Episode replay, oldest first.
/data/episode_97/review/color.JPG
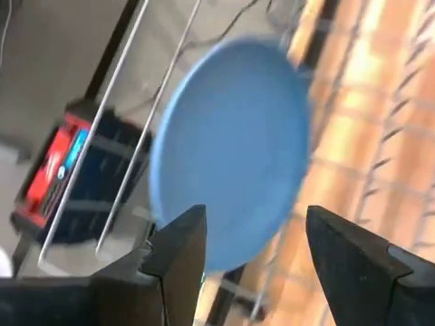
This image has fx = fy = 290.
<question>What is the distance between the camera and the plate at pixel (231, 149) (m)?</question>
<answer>0.232</answer>
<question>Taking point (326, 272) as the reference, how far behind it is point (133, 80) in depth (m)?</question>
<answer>1.380</answer>
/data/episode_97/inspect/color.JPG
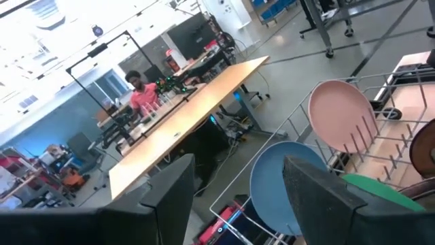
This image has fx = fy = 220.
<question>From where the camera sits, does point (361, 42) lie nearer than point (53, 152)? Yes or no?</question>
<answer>Yes</answer>
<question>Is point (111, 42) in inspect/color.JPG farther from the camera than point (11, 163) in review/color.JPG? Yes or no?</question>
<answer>Yes</answer>
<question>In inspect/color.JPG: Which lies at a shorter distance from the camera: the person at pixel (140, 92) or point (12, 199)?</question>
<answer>person at pixel (140, 92)</answer>
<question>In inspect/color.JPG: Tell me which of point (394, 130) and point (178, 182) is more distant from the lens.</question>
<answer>point (394, 130)</answer>
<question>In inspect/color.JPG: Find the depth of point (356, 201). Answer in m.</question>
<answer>0.061</answer>
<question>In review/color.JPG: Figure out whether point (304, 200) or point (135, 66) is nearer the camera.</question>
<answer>point (304, 200)</answer>
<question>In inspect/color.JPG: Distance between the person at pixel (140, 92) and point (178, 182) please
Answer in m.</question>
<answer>2.947</answer>
